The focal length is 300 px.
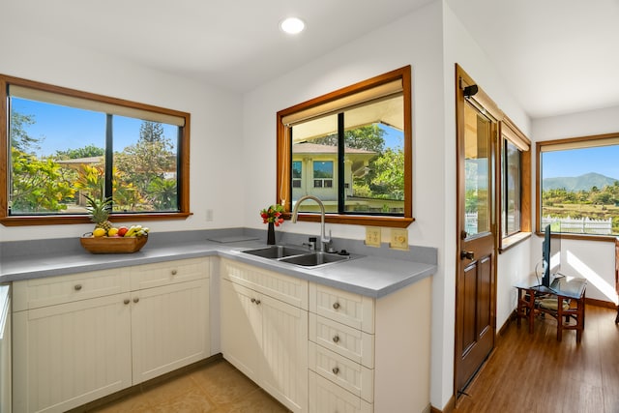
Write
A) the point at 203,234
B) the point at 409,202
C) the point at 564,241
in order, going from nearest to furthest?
the point at 409,202 < the point at 203,234 < the point at 564,241

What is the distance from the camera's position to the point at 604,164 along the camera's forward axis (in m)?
3.87

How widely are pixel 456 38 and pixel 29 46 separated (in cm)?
286

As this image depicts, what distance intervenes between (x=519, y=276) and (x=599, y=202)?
162 centimetres

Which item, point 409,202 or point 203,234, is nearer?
point 409,202

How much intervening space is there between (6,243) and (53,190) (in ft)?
1.47

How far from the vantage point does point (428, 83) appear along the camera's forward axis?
177cm

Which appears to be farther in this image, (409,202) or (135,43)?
(135,43)

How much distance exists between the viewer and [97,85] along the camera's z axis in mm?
2312

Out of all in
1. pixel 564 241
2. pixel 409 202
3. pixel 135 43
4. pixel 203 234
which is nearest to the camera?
pixel 409 202

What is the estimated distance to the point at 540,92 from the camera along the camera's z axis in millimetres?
3223

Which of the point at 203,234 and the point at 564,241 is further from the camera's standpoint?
the point at 564,241

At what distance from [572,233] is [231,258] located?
4.63 meters

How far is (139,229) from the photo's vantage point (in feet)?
7.25

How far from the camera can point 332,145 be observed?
2518 mm

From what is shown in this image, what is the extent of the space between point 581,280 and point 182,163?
4457 mm

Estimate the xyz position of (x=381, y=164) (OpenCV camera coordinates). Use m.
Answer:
(0.54, -0.31, 2.21)

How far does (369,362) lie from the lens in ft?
4.38

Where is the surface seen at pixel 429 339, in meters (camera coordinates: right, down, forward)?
(0.71, 0.79, 1.76)

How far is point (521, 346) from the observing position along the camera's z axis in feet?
8.91

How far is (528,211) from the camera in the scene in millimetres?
4281

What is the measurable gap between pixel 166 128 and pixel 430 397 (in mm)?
2955

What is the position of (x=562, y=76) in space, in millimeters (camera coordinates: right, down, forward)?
(2401, -1230, 2822)
